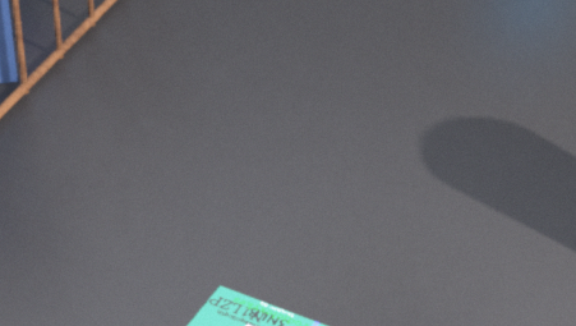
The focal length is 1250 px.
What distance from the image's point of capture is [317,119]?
0.837 meters

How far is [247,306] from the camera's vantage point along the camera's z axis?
0.553 meters

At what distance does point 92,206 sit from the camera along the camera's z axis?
756mm

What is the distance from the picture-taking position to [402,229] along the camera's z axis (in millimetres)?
748
